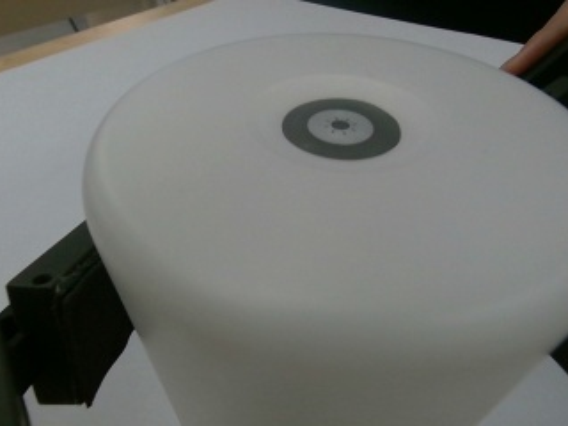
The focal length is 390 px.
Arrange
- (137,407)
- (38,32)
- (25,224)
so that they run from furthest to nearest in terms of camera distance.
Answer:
(38,32) > (25,224) > (137,407)

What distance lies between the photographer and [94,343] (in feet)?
0.241

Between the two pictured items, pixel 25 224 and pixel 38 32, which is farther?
pixel 38 32

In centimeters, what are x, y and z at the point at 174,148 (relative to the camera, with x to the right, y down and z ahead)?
(-1.8, -1.1, 6.3)

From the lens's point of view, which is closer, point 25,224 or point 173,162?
point 173,162

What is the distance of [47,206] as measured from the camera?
8.79 inches

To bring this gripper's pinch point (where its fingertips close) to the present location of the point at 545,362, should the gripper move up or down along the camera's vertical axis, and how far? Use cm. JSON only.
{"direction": "down", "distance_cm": 5.6}

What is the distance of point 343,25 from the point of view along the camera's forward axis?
445 millimetres

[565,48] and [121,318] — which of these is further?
[565,48]

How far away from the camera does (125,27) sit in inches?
17.95

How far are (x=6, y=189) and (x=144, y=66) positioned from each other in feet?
0.598

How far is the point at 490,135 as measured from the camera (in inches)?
2.56

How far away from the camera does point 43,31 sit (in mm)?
1345

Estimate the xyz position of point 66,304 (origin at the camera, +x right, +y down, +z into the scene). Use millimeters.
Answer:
(-37, 16, 65)

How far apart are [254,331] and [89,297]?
0.041m

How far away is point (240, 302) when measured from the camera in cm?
4.5

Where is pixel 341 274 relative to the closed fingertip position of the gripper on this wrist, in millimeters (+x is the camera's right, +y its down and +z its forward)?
(-1, 0, -66)

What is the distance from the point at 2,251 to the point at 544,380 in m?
0.262

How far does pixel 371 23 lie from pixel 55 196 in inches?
15.43

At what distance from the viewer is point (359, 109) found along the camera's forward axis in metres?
0.071

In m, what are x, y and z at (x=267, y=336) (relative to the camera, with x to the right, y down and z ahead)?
(-0.002, 0.014, 0.045)

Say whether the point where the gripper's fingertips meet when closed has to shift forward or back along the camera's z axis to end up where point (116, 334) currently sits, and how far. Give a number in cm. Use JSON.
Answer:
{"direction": "back", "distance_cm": 3.4}

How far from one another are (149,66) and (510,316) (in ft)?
1.258

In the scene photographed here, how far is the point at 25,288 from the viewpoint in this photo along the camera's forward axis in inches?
2.51

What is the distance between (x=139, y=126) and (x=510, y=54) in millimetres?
439

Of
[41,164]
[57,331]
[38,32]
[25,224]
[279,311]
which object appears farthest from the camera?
[38,32]

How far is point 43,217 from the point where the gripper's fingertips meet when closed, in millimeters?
179
